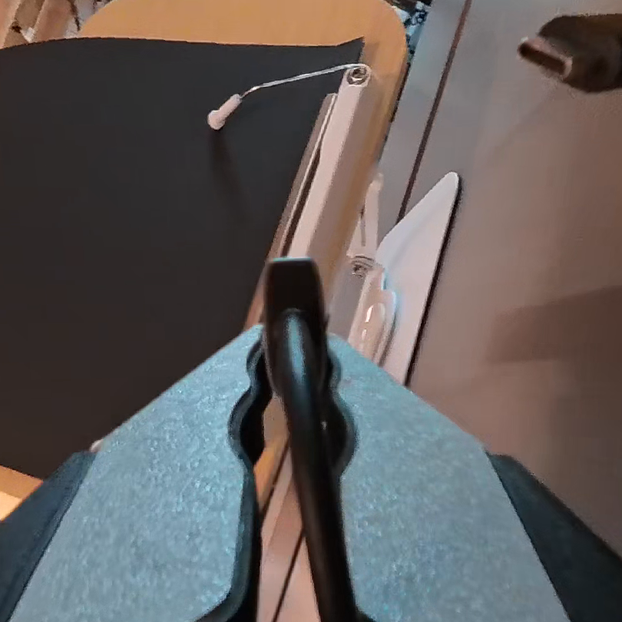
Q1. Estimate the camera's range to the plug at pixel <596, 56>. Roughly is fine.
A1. 0.12 m.

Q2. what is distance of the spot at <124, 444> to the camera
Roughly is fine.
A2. 0.09 m.

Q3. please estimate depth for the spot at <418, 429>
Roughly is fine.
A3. 0.10 m.

